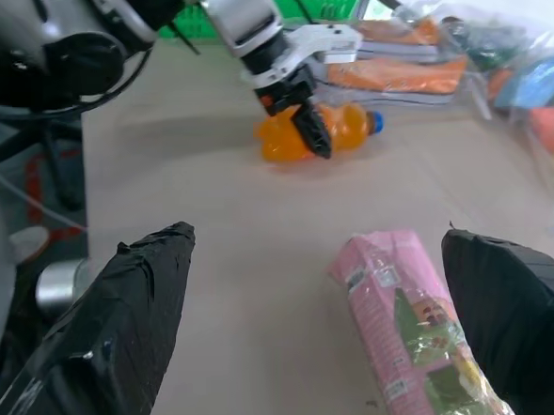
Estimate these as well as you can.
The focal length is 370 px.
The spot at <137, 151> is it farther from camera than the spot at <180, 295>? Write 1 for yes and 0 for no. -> 1
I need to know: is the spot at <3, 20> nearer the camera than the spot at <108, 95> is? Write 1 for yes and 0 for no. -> 1
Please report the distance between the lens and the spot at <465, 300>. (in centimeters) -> About 8.8 cm.
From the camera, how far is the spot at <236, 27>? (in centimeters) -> About 30.7 cm.
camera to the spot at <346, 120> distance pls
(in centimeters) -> About 42.0 cm.
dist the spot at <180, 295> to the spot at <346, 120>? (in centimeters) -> About 36.5 cm.
